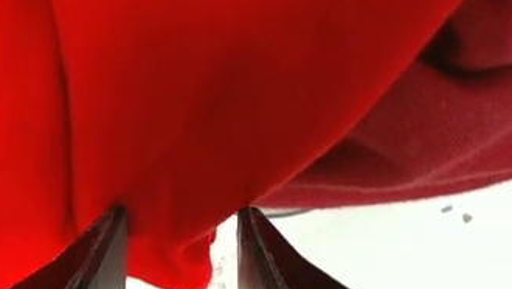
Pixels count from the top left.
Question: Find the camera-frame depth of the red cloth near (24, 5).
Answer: 11.9 cm, roughly.

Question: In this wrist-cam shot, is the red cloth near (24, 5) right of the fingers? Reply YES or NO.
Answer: NO

